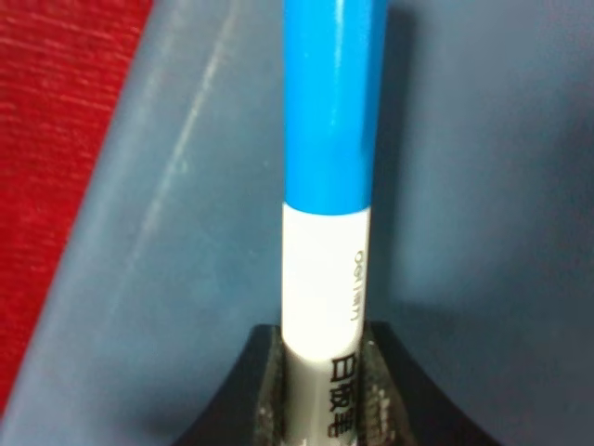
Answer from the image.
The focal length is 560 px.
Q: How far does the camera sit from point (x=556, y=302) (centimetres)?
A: Around 14.4 cm.
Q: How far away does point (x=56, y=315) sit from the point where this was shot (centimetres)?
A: Around 13.4 cm.
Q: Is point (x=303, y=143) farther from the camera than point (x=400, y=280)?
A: No.
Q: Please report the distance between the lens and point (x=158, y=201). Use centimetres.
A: Around 12.5 cm.
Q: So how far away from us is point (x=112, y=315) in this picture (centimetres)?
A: Around 13.3 cm.
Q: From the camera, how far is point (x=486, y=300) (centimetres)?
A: Around 14.1 cm.
